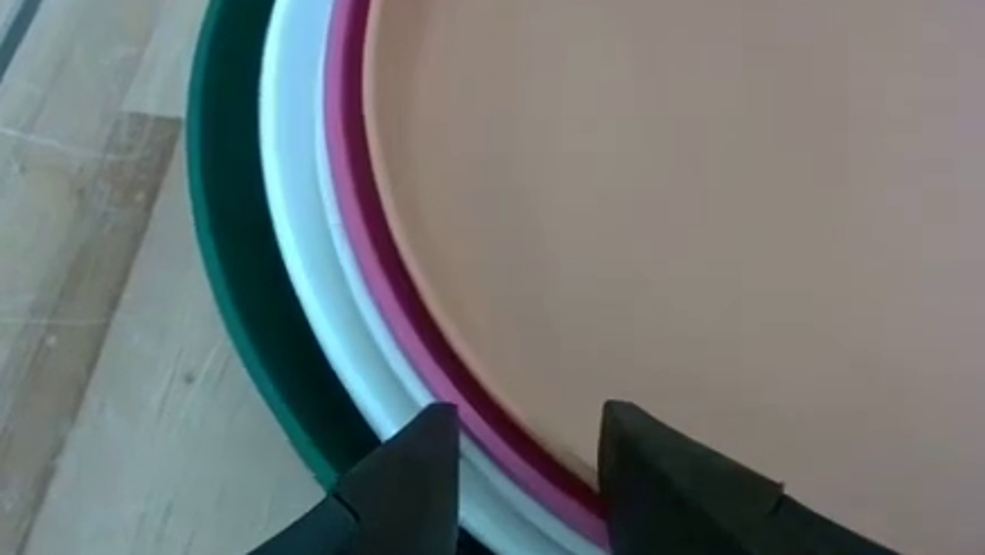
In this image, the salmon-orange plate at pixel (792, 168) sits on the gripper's right.
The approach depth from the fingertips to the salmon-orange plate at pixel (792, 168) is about 43 mm.
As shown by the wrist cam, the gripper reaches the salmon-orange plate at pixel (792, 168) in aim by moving up.
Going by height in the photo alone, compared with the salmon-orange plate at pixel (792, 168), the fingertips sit lower.
